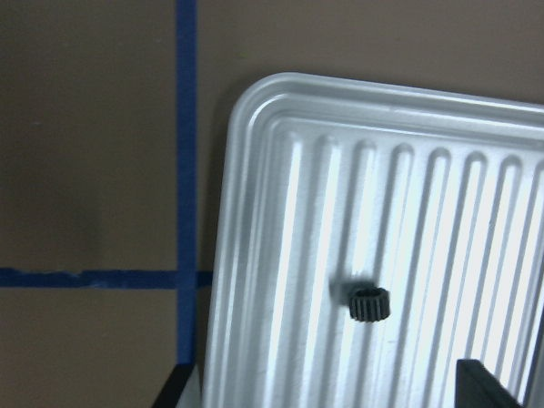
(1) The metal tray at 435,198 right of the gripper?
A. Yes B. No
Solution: A
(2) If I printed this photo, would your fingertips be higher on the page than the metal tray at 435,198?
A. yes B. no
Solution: B
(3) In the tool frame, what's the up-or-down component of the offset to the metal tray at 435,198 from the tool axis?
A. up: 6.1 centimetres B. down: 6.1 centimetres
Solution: A
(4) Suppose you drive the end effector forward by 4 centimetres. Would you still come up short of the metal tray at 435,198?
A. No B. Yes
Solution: B
